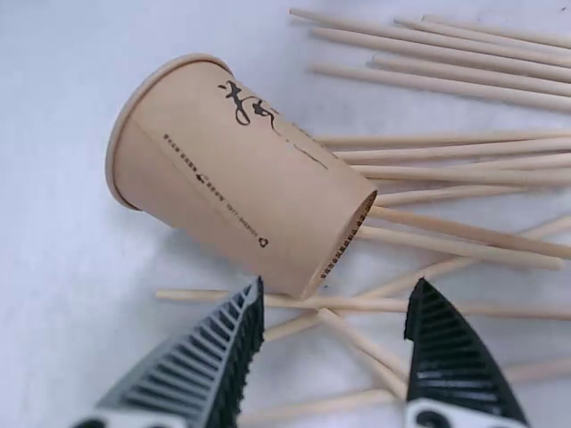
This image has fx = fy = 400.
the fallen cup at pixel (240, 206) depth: 4.8 inches.
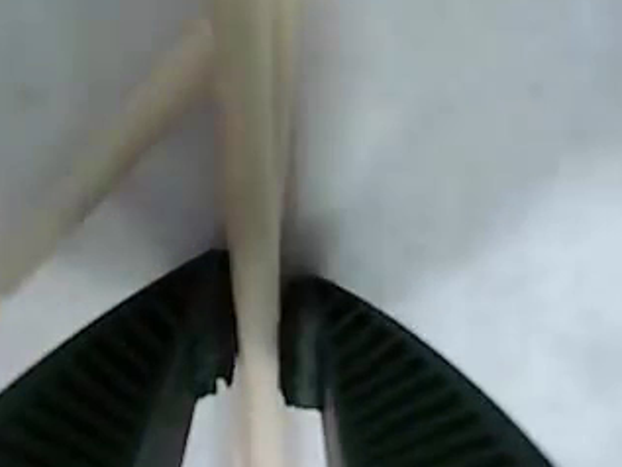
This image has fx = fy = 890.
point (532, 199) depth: 5.3 inches.
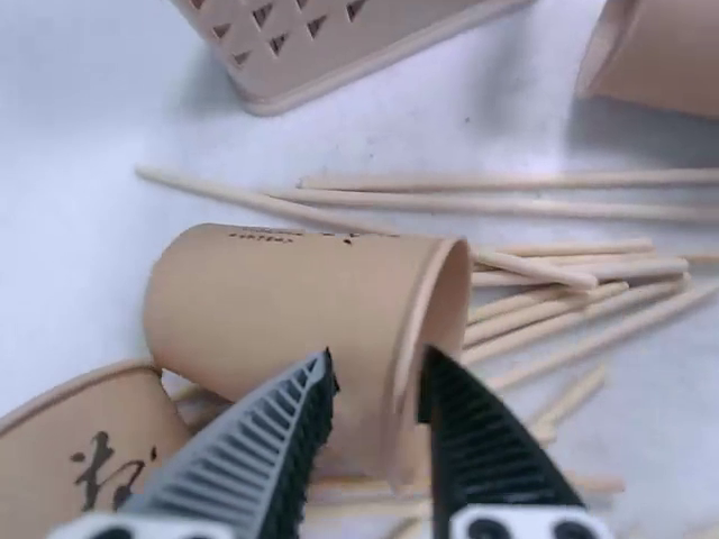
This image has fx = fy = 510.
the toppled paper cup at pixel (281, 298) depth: 5.2 inches.
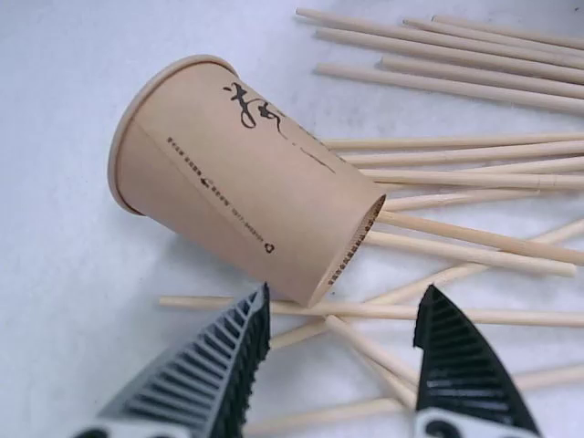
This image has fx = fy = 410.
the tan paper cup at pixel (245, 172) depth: 4.8 inches.
